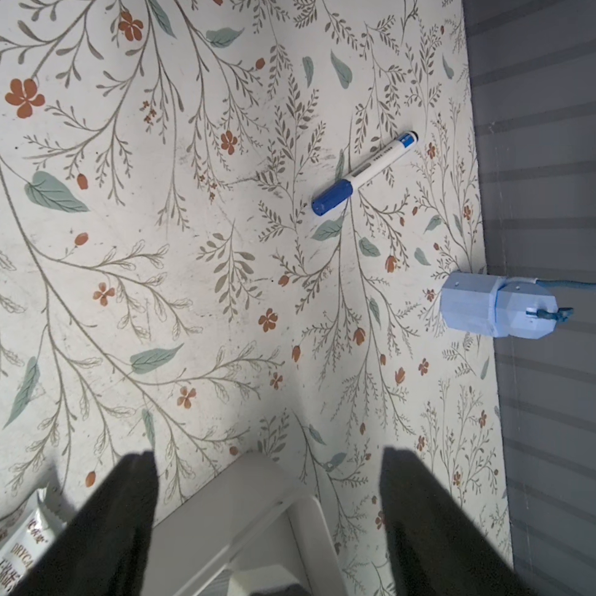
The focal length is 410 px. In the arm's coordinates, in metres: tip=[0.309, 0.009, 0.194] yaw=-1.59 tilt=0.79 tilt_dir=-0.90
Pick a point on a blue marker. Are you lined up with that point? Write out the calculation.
Blue marker: at (367, 174)
Where the gripper would land if lowered vertically: (70, 334)
Offset right in the image ≈ 0.233 m
Offset up in the image ≈ 0.102 m
Image right, in the arm's axes = (cos(yaw), sin(yaw)) = (cos(-1.59), sin(-1.59)) = (-0.019, -1.000)
Image up, in the arm's axes = (-sin(yaw), cos(yaw)) = (1.000, -0.019)
Move = offset right * image right + offset up * image up = 0.233 * (-0.019, -1.000) + 0.102 * (1.000, -0.019) = (0.098, -0.235) m
New position = tip + move = (0.309, 0.009) + (0.098, -0.235) = (0.407, -0.226) m
Distance to move = sqrt(0.098^2 + (-0.235)^2) = 0.255 m
Lined up (within 0.02 m)? 0.255 >= 0.02, so no
